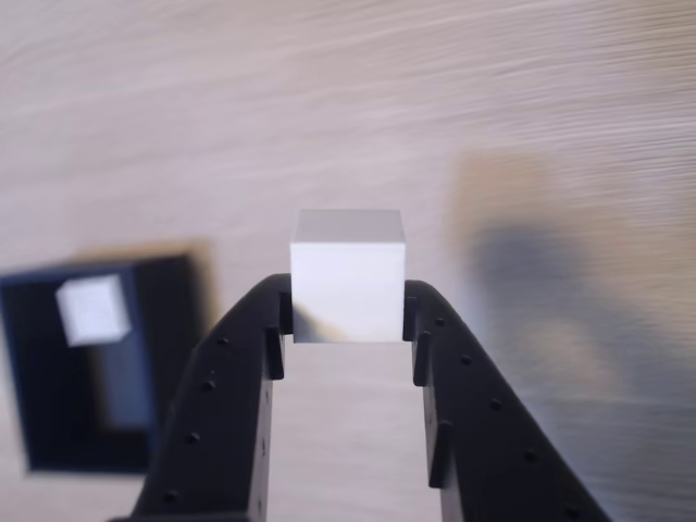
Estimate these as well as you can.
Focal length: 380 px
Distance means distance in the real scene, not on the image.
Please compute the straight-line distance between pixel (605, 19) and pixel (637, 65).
3 centimetres
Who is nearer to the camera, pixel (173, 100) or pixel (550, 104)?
Pixel (550, 104)
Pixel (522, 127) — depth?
20 centimetres
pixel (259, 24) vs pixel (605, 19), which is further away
Pixel (259, 24)
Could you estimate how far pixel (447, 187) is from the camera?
21 centimetres
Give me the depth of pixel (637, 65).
19 centimetres
